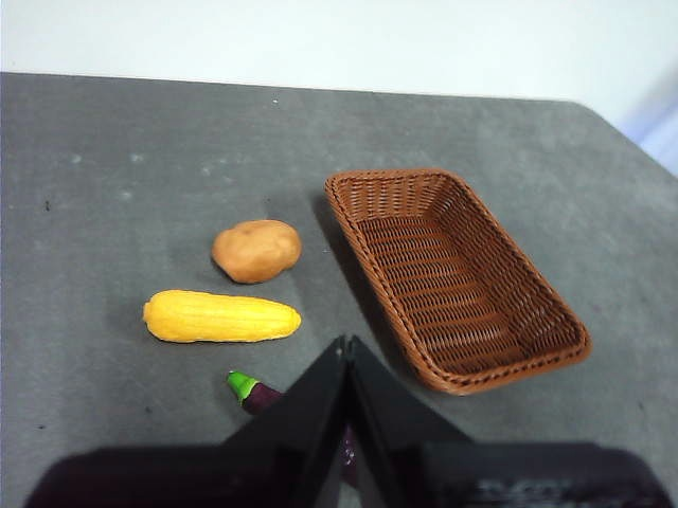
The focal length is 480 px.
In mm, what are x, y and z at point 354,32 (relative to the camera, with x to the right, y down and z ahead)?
(11, -354, 768)

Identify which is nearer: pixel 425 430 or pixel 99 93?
pixel 425 430

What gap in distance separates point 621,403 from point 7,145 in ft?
2.384

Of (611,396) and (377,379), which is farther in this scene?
(611,396)

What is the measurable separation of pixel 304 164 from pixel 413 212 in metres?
0.165

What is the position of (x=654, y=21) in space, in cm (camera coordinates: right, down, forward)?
(62.9, -47.9, 98.3)

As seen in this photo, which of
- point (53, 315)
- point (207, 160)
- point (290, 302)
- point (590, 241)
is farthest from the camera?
point (590, 241)

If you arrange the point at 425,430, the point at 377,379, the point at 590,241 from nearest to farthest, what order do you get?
the point at 425,430, the point at 377,379, the point at 590,241

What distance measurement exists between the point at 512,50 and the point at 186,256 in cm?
74.1

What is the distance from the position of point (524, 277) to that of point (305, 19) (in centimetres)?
49.8

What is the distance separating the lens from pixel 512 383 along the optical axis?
487mm

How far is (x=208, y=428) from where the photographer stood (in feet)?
1.247

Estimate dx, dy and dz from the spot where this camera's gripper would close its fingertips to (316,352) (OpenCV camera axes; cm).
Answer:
(-2.9, 6.6, 32.2)

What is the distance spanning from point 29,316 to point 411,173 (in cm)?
42.6

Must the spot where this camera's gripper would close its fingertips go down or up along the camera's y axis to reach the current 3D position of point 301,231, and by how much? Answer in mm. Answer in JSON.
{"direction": "up", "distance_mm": 55}

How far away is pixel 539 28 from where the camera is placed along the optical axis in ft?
2.927

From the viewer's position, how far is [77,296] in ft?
1.420

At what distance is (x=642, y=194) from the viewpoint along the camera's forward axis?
2.804 ft

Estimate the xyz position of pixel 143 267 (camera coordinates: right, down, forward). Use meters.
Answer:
(-0.199, 0.012, 0.473)

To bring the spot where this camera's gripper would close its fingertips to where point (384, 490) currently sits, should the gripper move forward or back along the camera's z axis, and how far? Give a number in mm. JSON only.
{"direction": "back", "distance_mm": 53}

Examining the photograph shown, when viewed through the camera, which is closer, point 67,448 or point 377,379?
point 377,379

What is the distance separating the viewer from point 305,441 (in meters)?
0.079

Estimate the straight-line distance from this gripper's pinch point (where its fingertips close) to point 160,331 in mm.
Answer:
313

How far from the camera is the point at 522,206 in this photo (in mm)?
728

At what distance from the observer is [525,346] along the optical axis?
0.506 metres

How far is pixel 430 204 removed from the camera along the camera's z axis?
63.6 cm

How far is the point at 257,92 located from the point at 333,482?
29.24 inches
